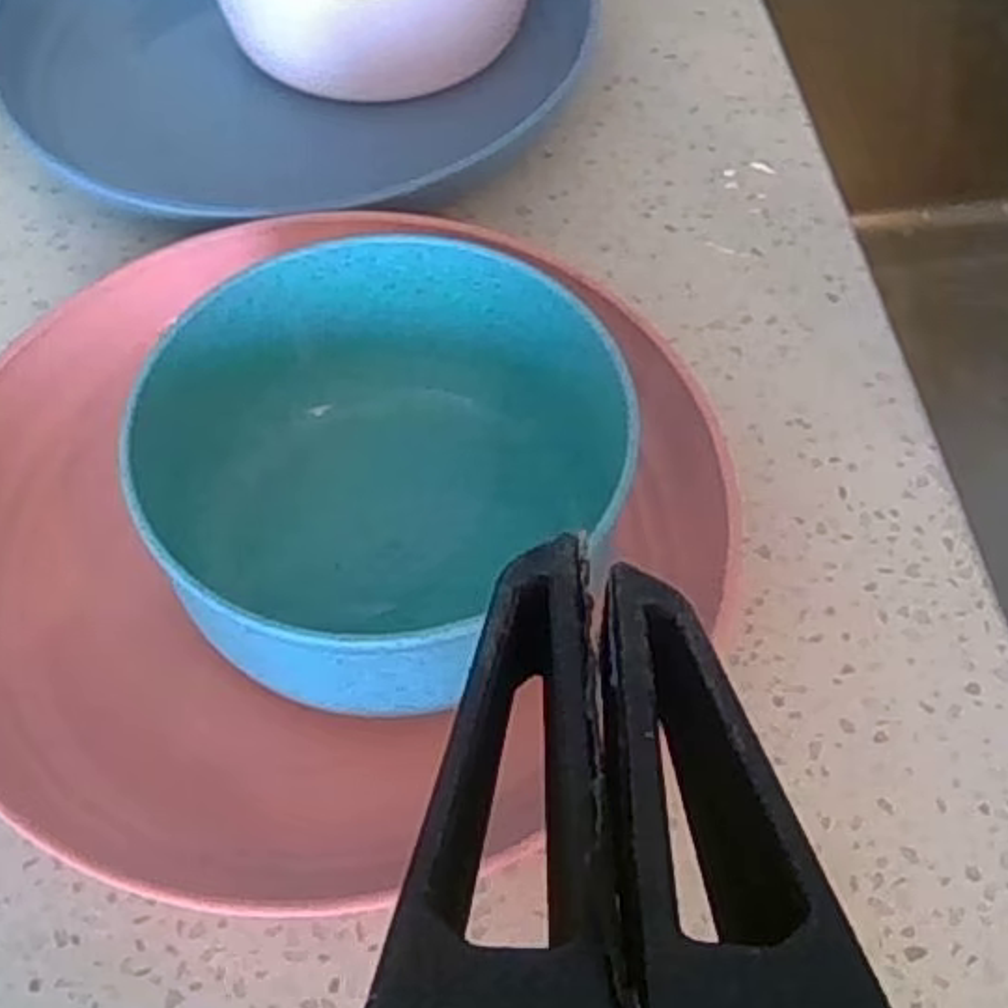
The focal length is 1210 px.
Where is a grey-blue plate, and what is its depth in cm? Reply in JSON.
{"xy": [144, 107], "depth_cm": 38.0}
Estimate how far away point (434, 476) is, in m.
0.303
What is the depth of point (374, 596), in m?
0.291
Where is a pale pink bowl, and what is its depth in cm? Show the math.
Pixel: (368, 15)
Edges: (230, 27), (519, 27)
Apparent size = 519 - 230 = 289 px
True size ~ 9.0 cm
Distance = focal length * true size / apparent size = 1210 * 9.0 / 289 = 37.7 cm
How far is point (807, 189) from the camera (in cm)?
37.9
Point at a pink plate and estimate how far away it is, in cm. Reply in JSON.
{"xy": [88, 697], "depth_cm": 28.5}
